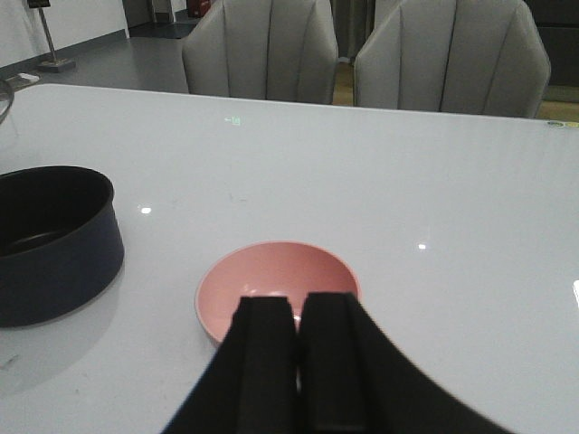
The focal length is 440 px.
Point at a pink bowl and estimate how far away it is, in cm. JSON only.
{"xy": [288, 268], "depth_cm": 42.1}
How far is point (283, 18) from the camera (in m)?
1.322
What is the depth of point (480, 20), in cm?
115.1
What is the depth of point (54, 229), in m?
0.535
